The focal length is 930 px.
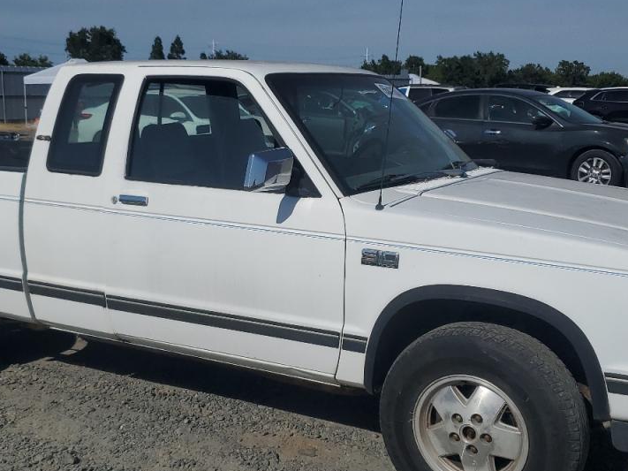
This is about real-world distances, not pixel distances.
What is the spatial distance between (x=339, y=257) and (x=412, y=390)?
2.22 ft

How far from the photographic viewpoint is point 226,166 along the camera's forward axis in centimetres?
473

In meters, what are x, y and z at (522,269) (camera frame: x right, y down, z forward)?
(0.86, 0.14, 3.83)

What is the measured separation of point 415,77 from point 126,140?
247 cm

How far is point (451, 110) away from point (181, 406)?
1027cm

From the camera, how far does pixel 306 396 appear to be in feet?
18.3

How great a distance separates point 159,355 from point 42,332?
4.06ft

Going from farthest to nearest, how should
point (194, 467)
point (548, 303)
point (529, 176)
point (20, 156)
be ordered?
1. point (20, 156)
2. point (529, 176)
3. point (194, 467)
4. point (548, 303)

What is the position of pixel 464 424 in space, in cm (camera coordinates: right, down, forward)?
(65, 81, 396)

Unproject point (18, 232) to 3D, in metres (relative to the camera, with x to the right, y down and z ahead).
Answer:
(-1.67, -0.01, 5.19)

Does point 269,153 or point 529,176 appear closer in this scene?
point 269,153

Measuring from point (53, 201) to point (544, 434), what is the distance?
287cm

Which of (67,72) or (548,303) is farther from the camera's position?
(67,72)

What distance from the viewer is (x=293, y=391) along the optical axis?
5650mm

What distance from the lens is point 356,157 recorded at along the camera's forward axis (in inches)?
183

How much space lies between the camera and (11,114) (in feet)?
124

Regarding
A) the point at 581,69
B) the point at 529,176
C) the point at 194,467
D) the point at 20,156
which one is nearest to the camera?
the point at 194,467

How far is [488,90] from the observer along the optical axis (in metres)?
14.5

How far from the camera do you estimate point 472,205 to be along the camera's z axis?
14.0 ft

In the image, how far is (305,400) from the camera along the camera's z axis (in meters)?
5.49

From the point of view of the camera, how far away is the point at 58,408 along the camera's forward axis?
5.35m

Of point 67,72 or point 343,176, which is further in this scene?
point 67,72

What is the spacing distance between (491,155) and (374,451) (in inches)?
380
